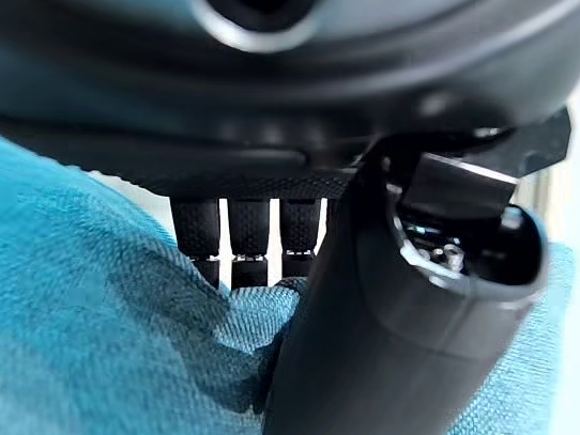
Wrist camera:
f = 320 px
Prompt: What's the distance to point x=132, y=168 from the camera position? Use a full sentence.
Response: Point x=132, y=168 lies at roughly 7.4 cm from the camera.

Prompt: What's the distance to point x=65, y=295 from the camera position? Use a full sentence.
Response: Point x=65, y=295 lies at roughly 12.0 cm from the camera.

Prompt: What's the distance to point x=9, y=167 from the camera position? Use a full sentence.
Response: Point x=9, y=167 lies at roughly 13.1 cm from the camera.

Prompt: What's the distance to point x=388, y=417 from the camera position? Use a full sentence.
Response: Point x=388, y=417 lies at roughly 7.7 cm from the camera.

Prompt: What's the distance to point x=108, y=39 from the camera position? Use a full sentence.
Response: Point x=108, y=39 lies at roughly 5.3 cm from the camera.

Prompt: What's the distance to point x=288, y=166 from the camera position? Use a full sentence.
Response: Point x=288, y=166 lies at roughly 7.2 cm from the camera.

